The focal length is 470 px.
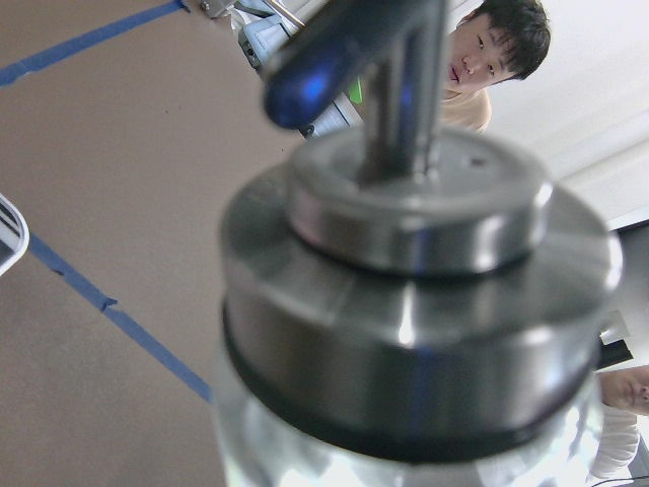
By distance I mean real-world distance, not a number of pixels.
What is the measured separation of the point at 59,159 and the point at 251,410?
19.1 centimetres

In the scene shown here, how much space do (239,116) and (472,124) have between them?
948 mm

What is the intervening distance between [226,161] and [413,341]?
0.304 meters

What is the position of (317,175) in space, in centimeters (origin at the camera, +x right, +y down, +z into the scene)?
(-0.4, -3.3, 23.4)

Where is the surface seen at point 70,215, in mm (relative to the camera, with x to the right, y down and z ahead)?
(-150, -15, 275)

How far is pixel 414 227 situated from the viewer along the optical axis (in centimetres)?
21.1

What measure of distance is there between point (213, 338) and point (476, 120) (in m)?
1.140

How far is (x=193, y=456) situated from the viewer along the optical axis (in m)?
0.274

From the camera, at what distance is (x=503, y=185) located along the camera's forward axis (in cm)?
24.7

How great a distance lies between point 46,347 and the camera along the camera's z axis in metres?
0.231

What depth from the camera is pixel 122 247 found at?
29.6cm

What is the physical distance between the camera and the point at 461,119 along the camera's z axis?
1.271m

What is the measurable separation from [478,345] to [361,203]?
0.264ft

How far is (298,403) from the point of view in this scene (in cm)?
20.4

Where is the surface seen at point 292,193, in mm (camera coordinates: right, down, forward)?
(-17, -24, 233)

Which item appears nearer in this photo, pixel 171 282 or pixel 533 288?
pixel 533 288

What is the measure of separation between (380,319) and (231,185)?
27.5 cm

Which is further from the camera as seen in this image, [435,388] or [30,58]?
[30,58]

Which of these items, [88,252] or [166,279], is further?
[166,279]

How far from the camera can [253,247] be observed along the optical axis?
0.234m

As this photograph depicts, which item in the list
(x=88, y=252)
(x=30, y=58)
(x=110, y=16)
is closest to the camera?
(x=88, y=252)

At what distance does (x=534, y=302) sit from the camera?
23.8 centimetres

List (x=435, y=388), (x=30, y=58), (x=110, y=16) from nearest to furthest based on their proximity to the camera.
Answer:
1. (x=435, y=388)
2. (x=30, y=58)
3. (x=110, y=16)
